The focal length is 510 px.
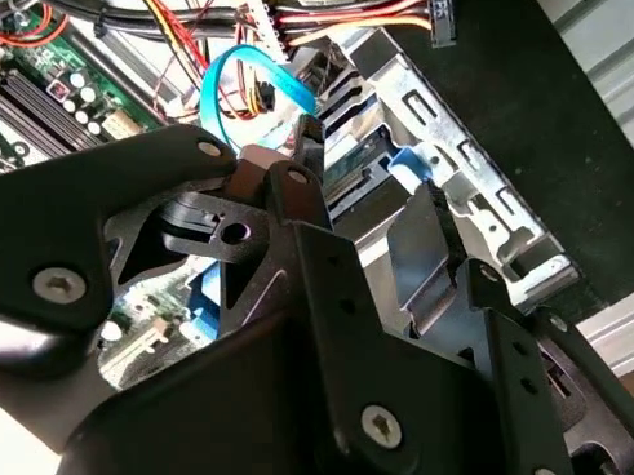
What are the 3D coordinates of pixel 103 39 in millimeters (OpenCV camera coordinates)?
(-128, -119, 303)

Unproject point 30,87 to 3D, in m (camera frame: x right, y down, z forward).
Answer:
(-0.171, -0.090, 0.305)

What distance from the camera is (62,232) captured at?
0.08m

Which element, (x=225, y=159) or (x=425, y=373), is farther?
(x=225, y=159)

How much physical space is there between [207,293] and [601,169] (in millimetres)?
151

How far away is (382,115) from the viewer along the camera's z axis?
18.7 cm

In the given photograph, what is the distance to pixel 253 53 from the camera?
0.635 feet

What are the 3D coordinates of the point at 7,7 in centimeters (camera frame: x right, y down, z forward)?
(-16.7, -12.4, 27.1)

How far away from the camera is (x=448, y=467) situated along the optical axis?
0.07 m

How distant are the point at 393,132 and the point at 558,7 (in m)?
0.19

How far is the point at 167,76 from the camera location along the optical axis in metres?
0.32

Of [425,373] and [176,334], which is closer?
[425,373]

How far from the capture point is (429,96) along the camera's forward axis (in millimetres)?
150

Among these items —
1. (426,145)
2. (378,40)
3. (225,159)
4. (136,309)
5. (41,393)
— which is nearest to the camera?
(41,393)

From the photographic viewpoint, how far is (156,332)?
40.2cm

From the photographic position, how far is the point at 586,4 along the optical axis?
0.29 m

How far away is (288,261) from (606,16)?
0.981 ft

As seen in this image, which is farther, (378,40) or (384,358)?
(378,40)

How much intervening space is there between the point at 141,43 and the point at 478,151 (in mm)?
234

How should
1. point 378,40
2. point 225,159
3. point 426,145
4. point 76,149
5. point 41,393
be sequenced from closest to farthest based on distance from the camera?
point 41,393, point 225,159, point 378,40, point 426,145, point 76,149

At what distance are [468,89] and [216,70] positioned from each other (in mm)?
84

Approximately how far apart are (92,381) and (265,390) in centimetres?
2.3

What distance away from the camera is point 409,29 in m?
0.14
